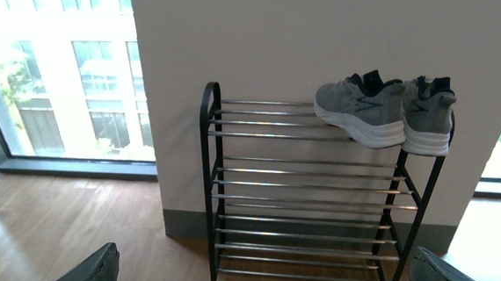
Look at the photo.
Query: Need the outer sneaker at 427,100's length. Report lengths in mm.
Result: ~125 mm
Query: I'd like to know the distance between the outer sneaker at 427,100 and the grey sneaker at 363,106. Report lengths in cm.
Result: ~10.1 cm
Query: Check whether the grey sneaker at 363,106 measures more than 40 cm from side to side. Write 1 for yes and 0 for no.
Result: 0
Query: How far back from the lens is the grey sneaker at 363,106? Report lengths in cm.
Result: ~61.6 cm
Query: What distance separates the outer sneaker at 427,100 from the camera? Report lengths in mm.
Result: ~563 mm
